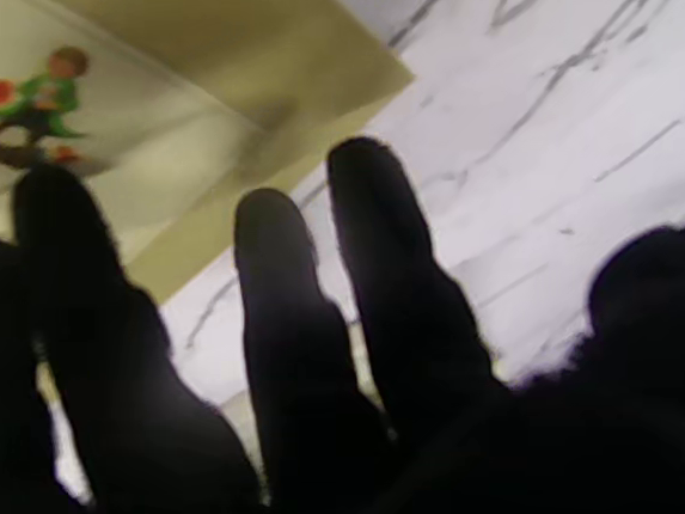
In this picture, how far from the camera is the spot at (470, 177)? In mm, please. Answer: Roughly 221 mm
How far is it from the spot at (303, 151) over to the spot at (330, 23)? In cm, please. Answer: Roughly 4 cm
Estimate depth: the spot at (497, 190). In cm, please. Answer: Roughly 24 cm
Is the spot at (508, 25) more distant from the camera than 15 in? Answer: Nope
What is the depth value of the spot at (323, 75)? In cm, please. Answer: Roughly 16 cm
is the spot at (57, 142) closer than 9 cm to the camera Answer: Nope
